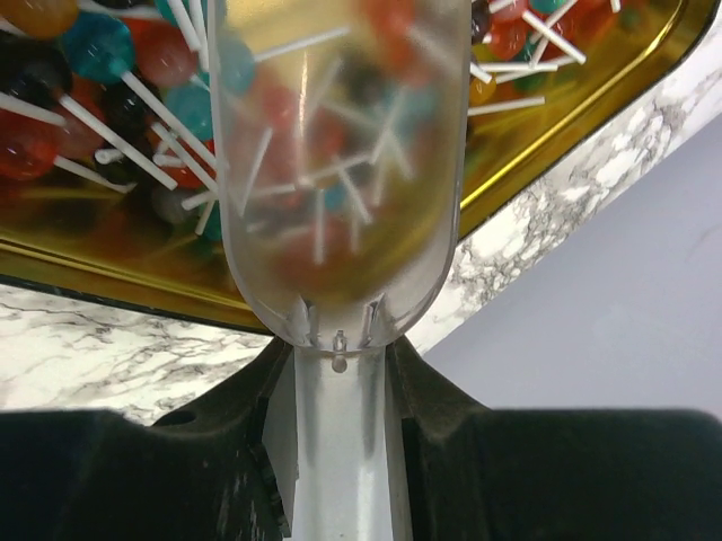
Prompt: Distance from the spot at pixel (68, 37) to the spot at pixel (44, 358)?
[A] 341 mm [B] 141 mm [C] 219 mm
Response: B

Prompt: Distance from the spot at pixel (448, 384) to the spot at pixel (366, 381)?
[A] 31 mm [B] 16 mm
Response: A

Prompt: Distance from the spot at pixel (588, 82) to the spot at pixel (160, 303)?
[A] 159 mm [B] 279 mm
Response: A

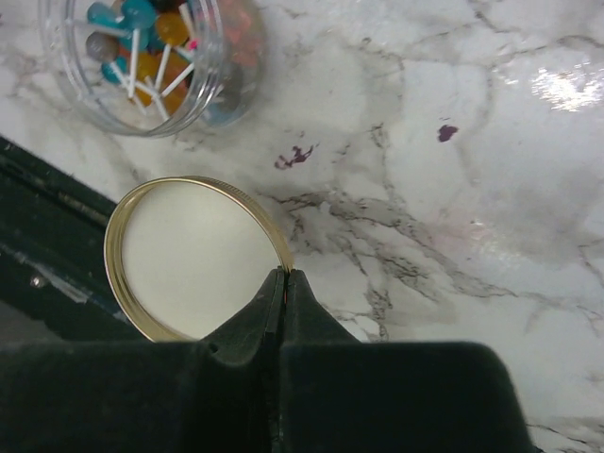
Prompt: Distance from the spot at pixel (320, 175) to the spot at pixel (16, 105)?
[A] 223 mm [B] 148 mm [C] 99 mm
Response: A

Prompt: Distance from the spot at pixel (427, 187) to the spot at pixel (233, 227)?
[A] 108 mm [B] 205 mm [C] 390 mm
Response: A

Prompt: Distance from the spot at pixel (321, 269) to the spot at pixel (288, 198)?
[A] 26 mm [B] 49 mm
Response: B

